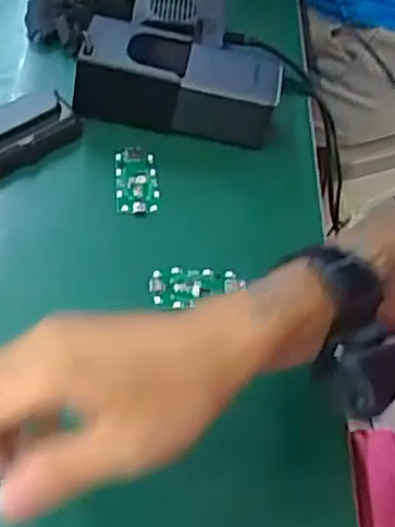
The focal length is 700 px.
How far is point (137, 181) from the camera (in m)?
0.534
